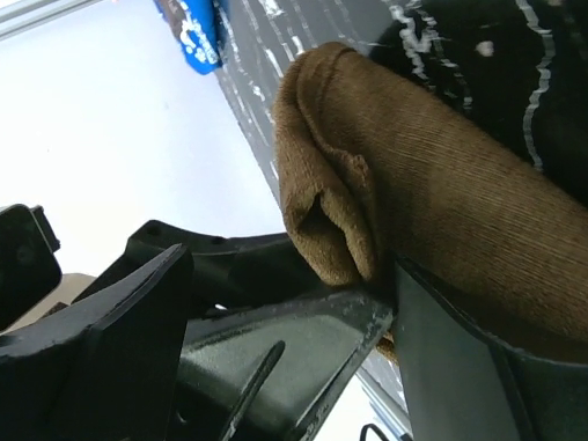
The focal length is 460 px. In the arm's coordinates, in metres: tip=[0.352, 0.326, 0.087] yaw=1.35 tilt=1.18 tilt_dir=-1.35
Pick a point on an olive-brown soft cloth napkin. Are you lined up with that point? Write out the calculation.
Olive-brown soft cloth napkin: at (384, 170)
Going straight down, the gripper lands at: (300, 252)
Offset right in the image ≈ -0.010 m (measured in the arm's xy plane; from this camera angle, the point appears right of the landing spot)
Offset up in the image ≈ 0.013 m
Image right, in the arm's axes = (cos(yaw), sin(yaw)) = (cos(1.35), sin(1.35)) = (0.219, 0.976)
Image up, in the arm's axes = (-sin(yaw), cos(yaw)) = (-0.976, 0.219)
Move = offset right · image right + offset up · image up = -0.010 · (0.219, 0.976) + 0.013 · (-0.976, 0.219) = (-0.015, -0.007) m
New position = tip + move = (0.352, 0.326) + (-0.015, -0.007) = (0.337, 0.319) m
Distance to move = √((-0.015)² + (-0.007)²) = 0.017 m
Lined up (within 0.02 m)? 0.017 < 0.02, so yes
